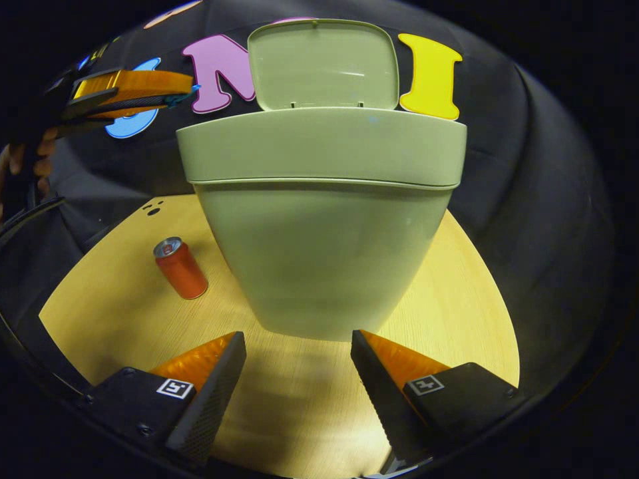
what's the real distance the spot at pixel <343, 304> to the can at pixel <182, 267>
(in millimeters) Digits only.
248
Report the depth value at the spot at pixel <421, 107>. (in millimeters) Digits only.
359
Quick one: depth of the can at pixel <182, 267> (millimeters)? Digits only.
277
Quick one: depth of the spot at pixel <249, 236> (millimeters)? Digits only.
150
